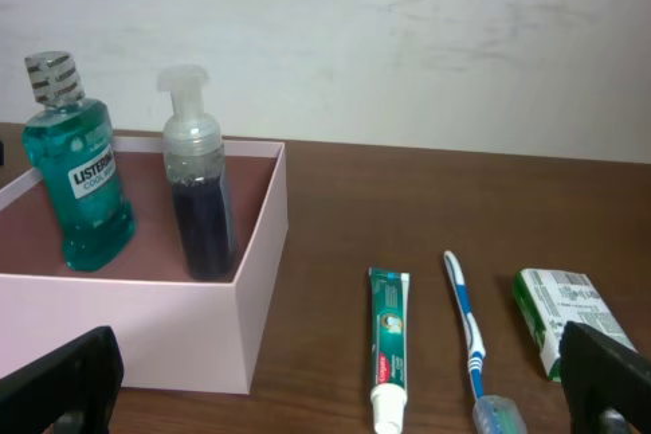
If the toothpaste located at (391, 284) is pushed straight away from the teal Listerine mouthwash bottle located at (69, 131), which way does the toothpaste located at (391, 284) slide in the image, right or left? right
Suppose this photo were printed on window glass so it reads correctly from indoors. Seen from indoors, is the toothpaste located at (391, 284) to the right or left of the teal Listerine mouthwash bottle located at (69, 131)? right
